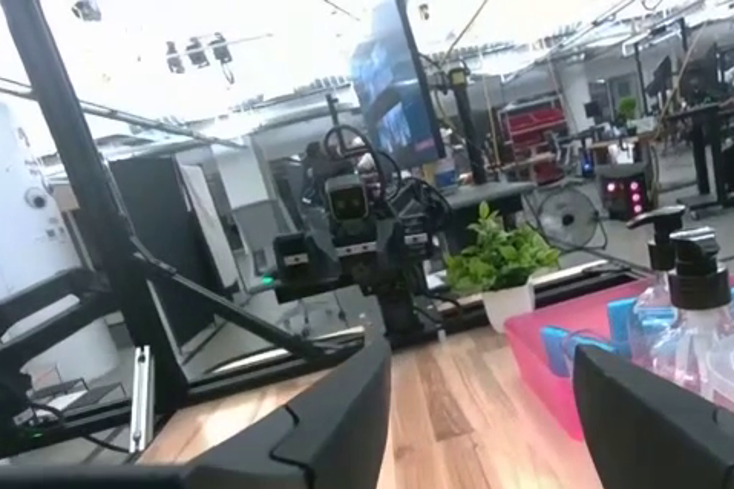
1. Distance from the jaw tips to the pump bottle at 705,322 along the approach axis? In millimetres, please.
~180 mm.
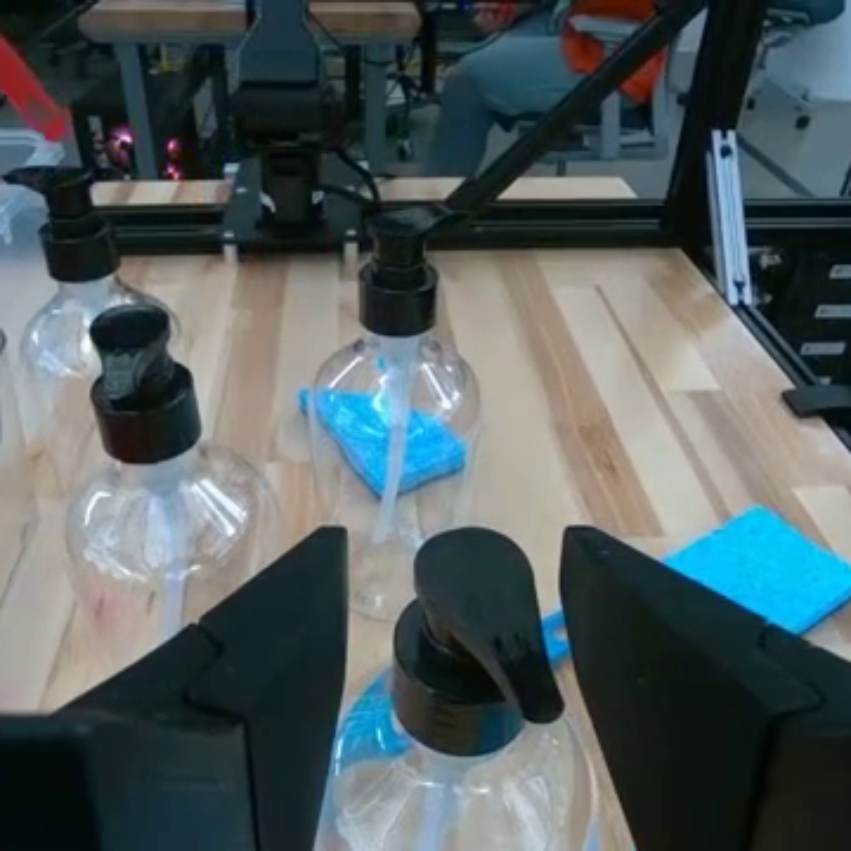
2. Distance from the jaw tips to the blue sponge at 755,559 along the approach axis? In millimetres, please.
~239 mm.
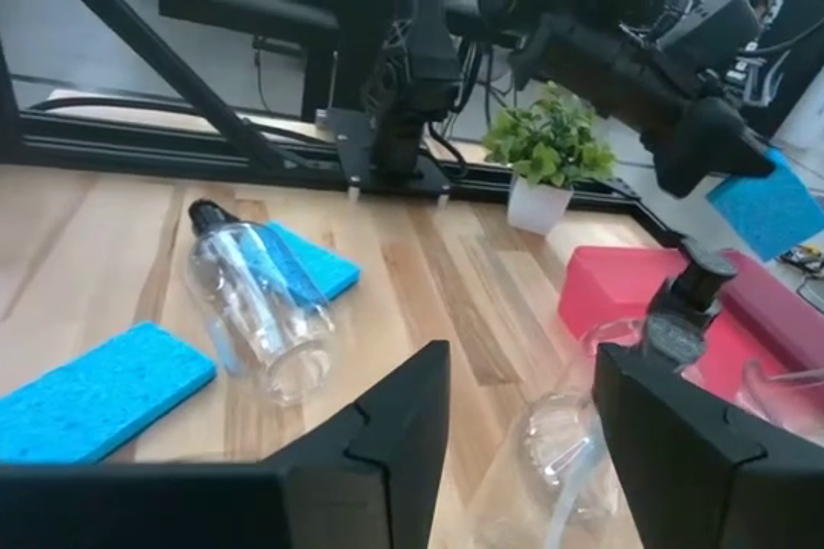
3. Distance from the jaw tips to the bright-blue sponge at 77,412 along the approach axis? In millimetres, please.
~128 mm.
